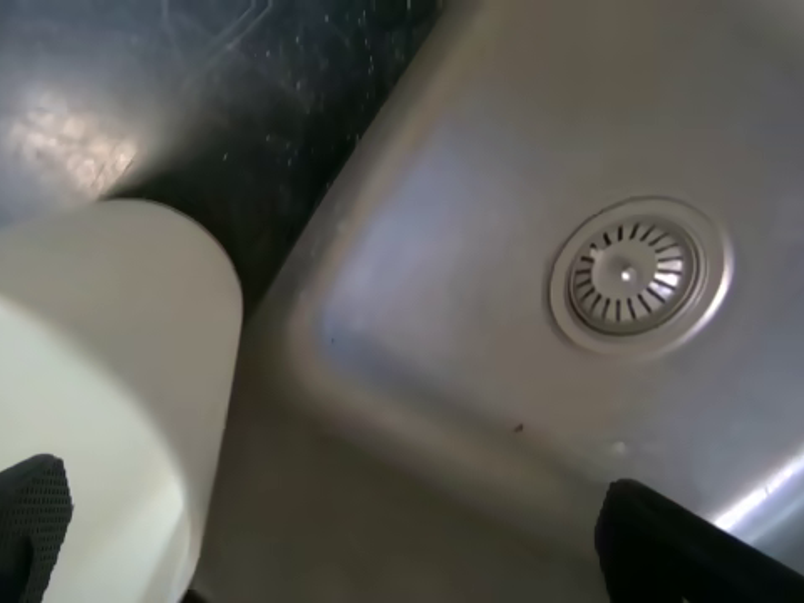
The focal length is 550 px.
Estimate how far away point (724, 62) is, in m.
0.135
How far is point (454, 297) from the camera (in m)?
0.160
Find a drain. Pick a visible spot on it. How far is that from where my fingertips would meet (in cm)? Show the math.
Where the fingertips would meet: pixel (334, 501), depth ≈ 9.7 cm
Drain: pixel (642, 267), depth ≈ 15.5 cm
Ahead = object depth − fingertip depth = 15.5 − 9.7 = 5.8 cm
Right of the fingertips ≈ 8.8 cm
Down from the fingertips ≈ -4.6 cm
Total distance = √(ahead² + right² + down²) = √(5.8² + 8.8² + (-4.6)²) = 11.5 cm
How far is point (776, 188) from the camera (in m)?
0.146
